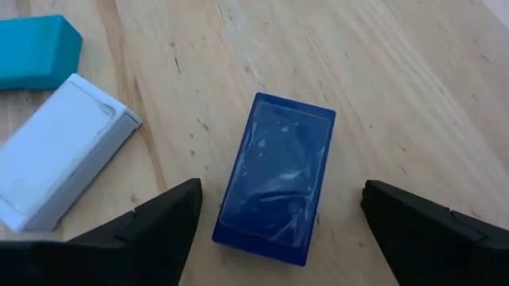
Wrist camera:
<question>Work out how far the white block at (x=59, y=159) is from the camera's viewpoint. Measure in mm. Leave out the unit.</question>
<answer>103</answer>
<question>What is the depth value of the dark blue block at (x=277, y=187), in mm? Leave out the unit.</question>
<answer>94</answer>
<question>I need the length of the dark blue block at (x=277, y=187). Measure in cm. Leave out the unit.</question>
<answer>5.9</answer>
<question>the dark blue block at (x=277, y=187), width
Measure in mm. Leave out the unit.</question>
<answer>33</answer>
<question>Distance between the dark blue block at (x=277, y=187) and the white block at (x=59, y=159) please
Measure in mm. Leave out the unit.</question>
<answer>88</answer>
